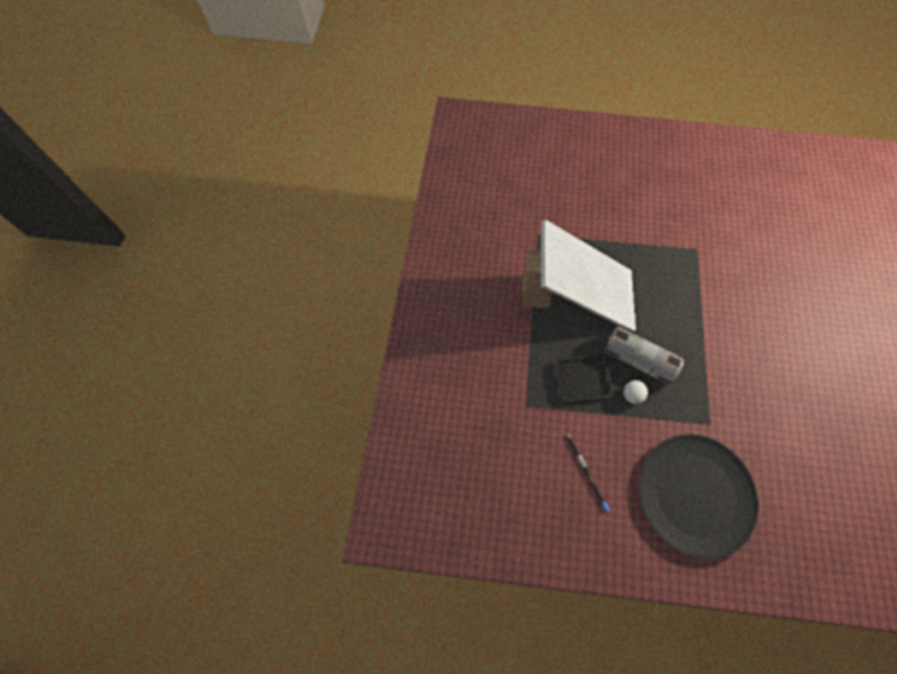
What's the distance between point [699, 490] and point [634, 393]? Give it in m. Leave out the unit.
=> 0.19
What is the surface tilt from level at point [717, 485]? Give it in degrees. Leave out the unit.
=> 0
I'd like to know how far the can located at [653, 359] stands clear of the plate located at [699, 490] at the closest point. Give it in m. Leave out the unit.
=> 0.09
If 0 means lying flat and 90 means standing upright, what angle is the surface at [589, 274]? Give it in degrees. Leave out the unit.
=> 42
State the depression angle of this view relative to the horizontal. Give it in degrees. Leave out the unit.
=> 68
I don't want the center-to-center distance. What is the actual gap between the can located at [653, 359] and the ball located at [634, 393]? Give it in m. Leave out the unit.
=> 0.02
